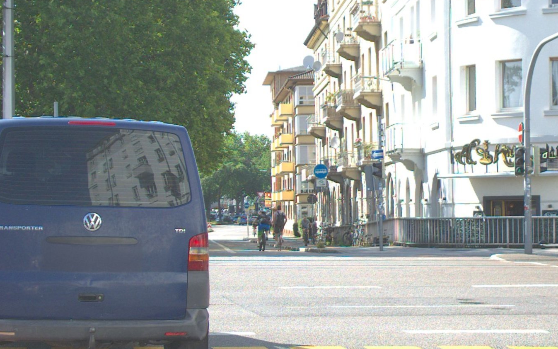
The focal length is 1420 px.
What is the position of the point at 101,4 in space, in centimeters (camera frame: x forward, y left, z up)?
(4473, 557, 528)

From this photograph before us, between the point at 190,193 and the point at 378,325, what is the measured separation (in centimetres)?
580

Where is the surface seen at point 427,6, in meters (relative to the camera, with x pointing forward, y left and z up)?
(58.46, -6.12, 6.89)

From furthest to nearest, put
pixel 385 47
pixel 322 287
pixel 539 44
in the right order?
1. pixel 385 47
2. pixel 539 44
3. pixel 322 287

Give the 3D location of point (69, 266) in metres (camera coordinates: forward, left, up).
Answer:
(9.93, 1.46, -0.64)

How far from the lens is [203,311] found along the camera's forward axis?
33.0ft

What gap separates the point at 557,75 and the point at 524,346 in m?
35.3

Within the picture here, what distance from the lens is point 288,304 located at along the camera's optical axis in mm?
17755

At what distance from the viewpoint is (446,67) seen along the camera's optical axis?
54422mm

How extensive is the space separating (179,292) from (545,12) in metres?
39.7

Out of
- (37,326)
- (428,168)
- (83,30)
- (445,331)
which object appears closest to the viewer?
(37,326)

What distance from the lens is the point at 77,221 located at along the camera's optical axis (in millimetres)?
9830

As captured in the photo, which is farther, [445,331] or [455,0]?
[455,0]

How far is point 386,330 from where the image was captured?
1485 cm

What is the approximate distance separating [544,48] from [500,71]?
6.17 feet

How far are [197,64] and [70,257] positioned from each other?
1502 inches

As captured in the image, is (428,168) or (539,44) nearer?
(539,44)

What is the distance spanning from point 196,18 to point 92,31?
16.1ft

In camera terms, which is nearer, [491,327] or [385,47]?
[491,327]

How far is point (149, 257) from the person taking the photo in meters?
9.93

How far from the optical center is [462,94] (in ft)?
169

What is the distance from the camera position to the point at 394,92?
2752 inches

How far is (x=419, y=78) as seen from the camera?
2354 inches
